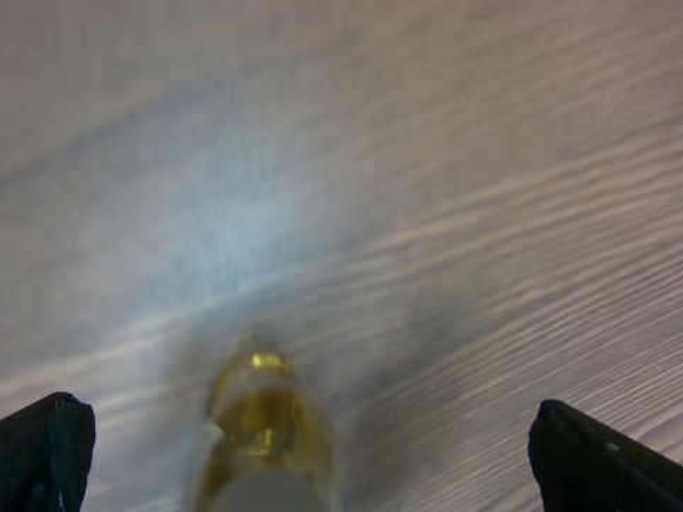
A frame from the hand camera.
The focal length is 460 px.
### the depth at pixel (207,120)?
Looks like 25.7 centimeters.

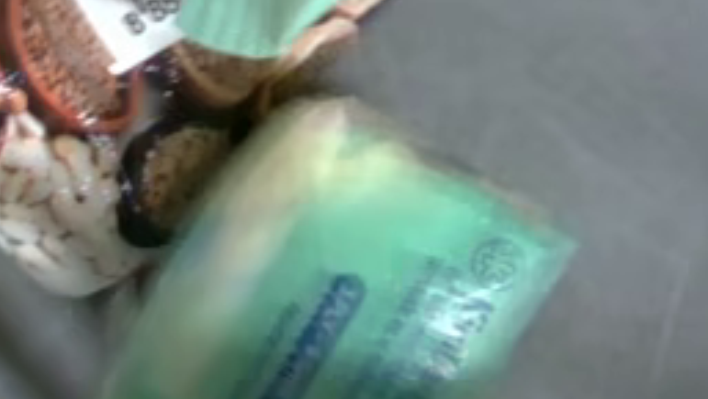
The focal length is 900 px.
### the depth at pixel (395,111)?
Looks like 12.4 centimeters.

